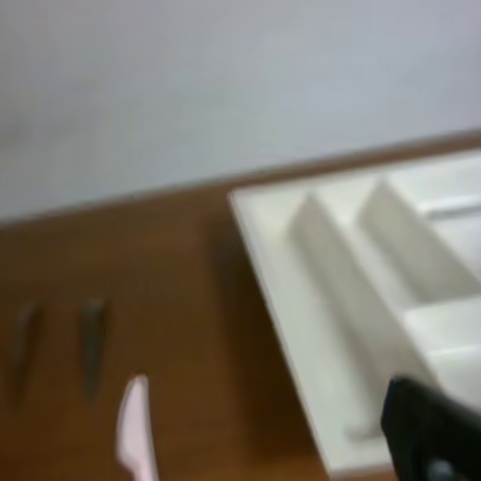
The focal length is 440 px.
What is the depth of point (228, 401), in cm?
35.9
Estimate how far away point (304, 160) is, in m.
0.65
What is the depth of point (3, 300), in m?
0.50
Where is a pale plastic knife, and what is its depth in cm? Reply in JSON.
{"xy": [137, 458], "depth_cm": 32.9}
